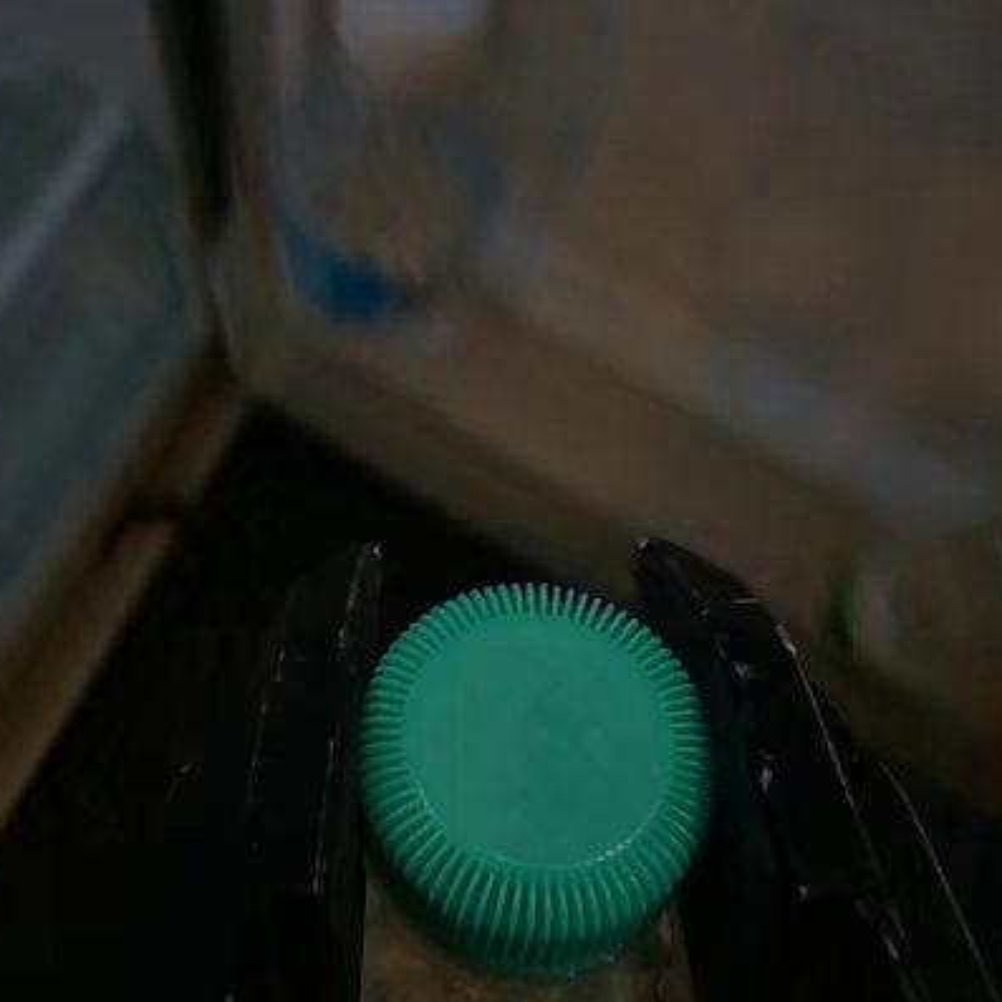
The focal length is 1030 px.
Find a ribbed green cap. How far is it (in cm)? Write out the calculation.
Location: (536, 773)
Endpoints: (536, 584), (536, 975)
Span in the image = 975 - 584 = 391 px
Physical span ≈ 3.1 cm
Depth = focal length × physical span / span in the image = 1030 × 3.1 / 391 = 8.2 cm
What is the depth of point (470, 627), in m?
0.087
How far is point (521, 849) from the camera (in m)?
0.076
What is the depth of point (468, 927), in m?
0.073
